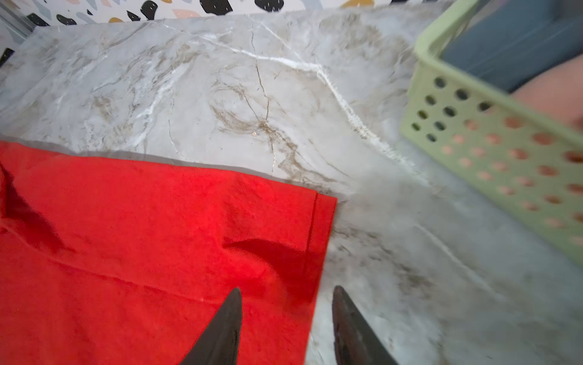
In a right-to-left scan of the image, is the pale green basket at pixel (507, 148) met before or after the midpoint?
before
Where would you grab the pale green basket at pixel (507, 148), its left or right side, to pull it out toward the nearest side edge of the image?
right
